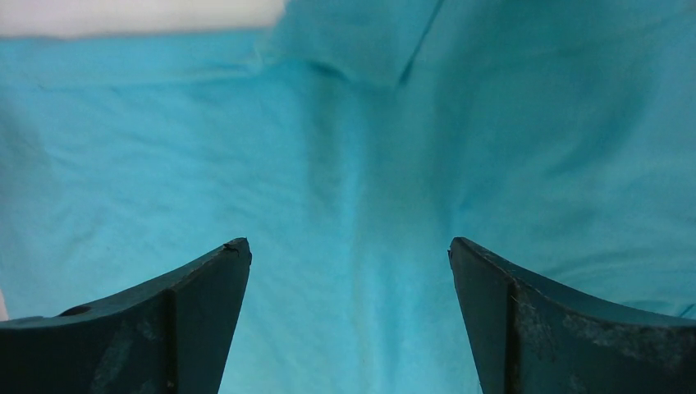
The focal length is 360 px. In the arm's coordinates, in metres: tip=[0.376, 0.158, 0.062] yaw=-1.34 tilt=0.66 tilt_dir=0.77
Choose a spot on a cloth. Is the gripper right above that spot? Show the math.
Cloth: pixel (375, 130)
Going straight down, the gripper lands at: (388, 203)
Error right in the picture ≈ -0.008 m
Error up in the picture ≈ 0.041 m
Picture right, in the arm's axes = (cos(yaw), sin(yaw)) = (cos(-1.34), sin(-1.34)) = (0.229, -0.973)
Picture up, in the arm's axes = (-sin(yaw), cos(yaw)) = (0.973, 0.229)
Move = error right · picture right + error up · picture up = -0.008 · (0.229, -0.973) + 0.041 · (0.973, 0.229) = (0.038, 0.017) m
Goal = tip + move = (0.376, 0.158) + (0.038, 0.017) = (0.414, 0.175) m
Length of the move = √(0.038² + 0.017²) = 0.042 m
Lined up (within 0.02 m)? 0.042 ≥ 0.02, so no
